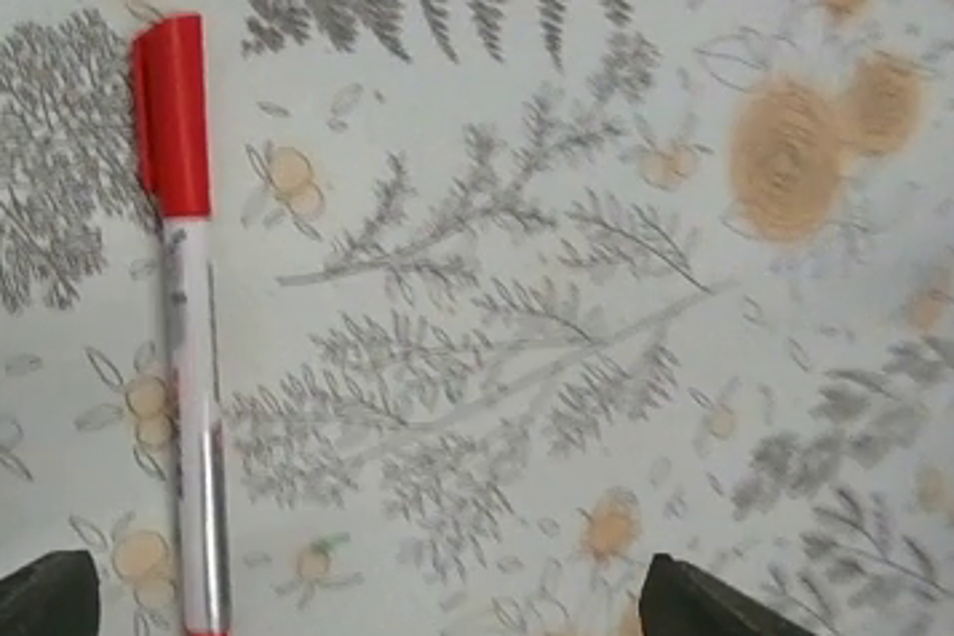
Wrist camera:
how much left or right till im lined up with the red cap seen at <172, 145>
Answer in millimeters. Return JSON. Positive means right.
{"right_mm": -43}
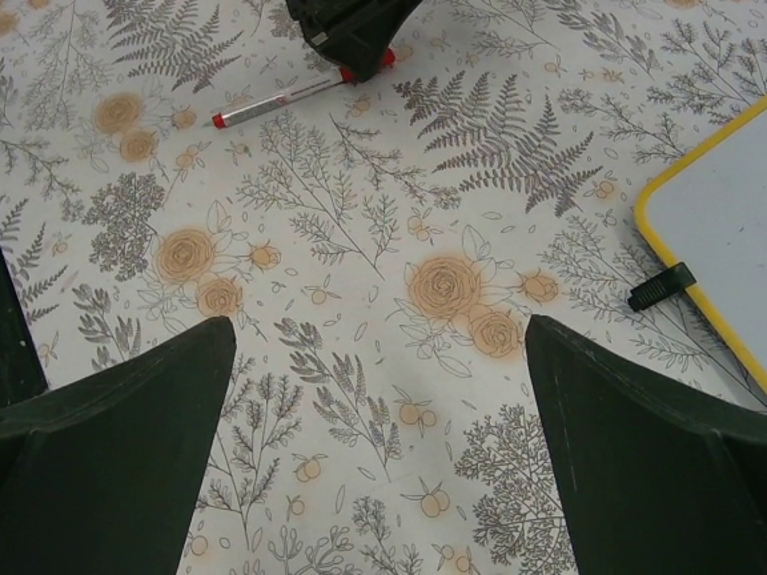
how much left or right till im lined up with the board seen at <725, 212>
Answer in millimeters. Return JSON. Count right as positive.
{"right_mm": 179}
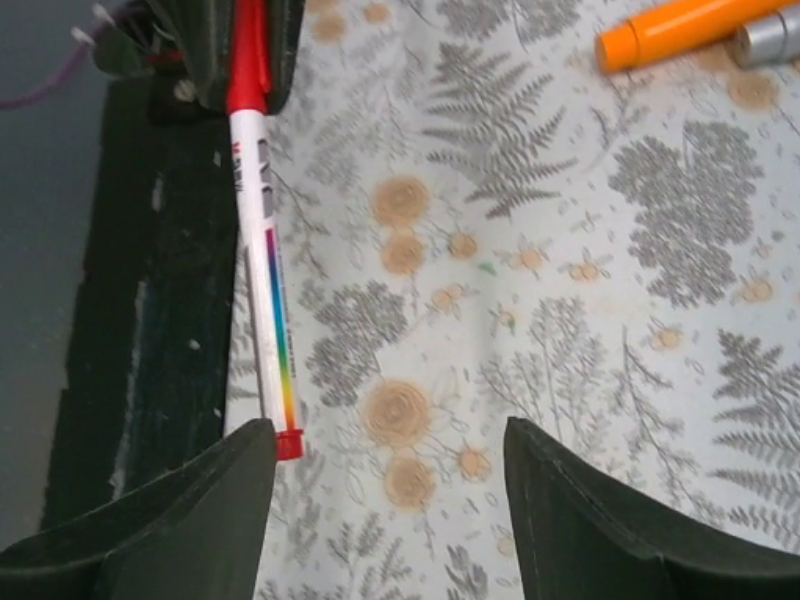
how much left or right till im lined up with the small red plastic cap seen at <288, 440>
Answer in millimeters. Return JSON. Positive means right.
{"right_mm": -27}
